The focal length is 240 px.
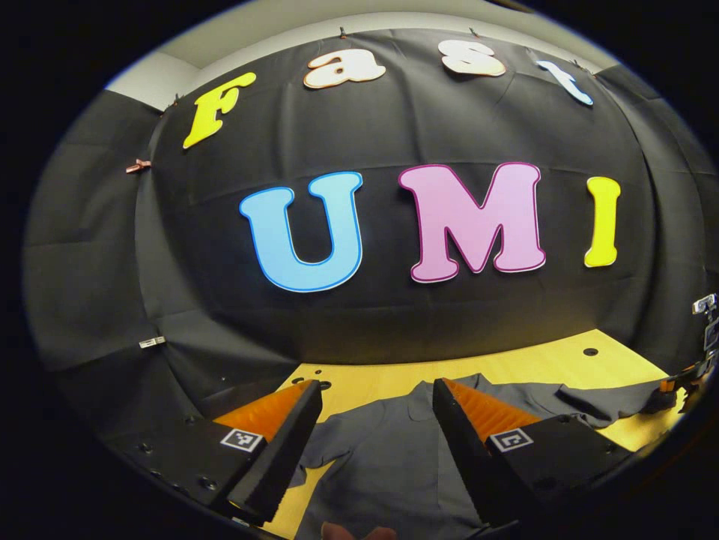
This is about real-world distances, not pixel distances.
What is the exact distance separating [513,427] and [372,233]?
0.53m

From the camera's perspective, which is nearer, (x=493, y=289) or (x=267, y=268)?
(x=493, y=289)

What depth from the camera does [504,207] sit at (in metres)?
0.47

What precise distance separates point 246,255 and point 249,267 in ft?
0.13

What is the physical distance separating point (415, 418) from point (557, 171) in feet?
2.58

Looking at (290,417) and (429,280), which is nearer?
(290,417)

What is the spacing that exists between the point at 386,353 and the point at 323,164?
62.6cm

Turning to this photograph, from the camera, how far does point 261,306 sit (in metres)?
0.67

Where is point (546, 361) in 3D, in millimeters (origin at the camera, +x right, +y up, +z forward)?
(536, -299, 489)

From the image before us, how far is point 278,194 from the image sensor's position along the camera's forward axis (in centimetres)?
57.2

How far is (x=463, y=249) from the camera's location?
524 mm

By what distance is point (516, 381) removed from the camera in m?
0.46

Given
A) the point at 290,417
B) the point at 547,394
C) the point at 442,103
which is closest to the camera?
the point at 290,417

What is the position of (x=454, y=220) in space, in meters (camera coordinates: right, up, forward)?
(0.216, 0.132, 0.510)

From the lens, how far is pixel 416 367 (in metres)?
0.67

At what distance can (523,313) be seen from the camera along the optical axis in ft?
1.77

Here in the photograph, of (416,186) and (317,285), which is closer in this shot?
(416,186)

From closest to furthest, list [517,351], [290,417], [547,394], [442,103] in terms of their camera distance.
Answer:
[290,417]
[547,394]
[442,103]
[517,351]

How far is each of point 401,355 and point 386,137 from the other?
69.0 centimetres

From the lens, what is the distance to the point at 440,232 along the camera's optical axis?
1.721 ft

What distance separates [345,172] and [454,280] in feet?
1.32

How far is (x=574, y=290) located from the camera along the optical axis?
1.573ft

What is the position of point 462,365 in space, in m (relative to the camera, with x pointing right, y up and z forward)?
(0.301, -0.321, 0.610)
